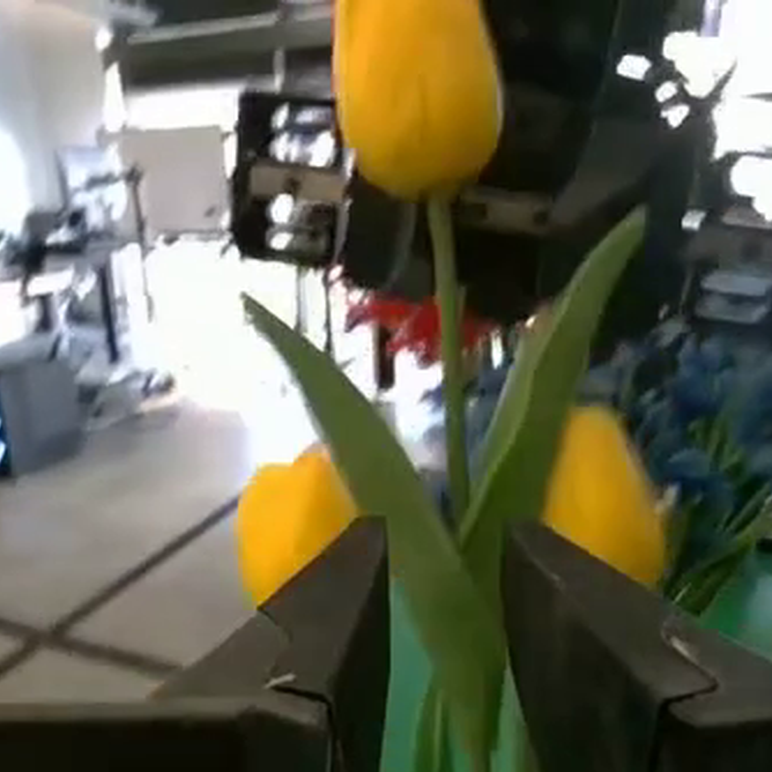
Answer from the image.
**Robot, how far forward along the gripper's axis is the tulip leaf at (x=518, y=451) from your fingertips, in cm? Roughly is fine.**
5 centimetres

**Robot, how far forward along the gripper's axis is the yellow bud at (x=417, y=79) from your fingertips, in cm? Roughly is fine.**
7 centimetres

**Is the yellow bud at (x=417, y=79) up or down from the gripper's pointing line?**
up

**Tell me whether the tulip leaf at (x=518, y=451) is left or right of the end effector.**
right

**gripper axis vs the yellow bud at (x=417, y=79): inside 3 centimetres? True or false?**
false

